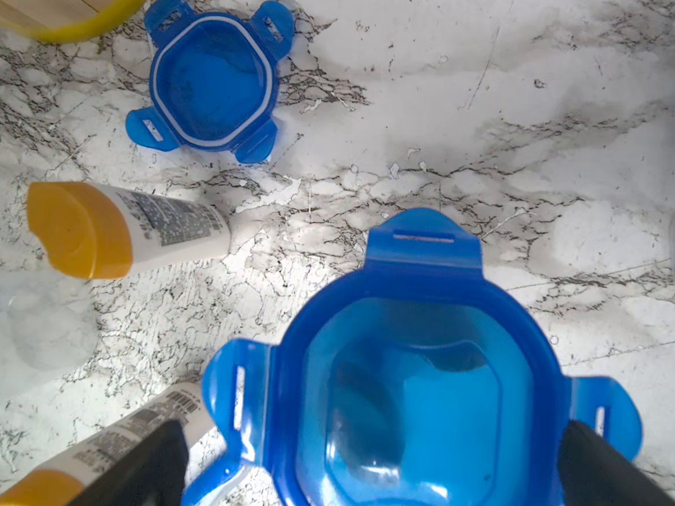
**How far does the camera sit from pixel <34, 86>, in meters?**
0.292 m.

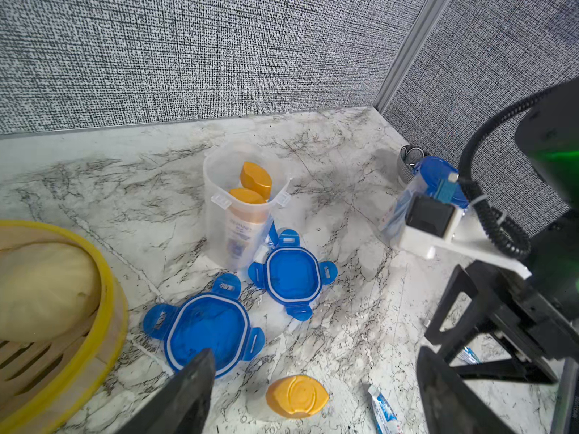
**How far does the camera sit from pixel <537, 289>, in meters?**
0.144 m.

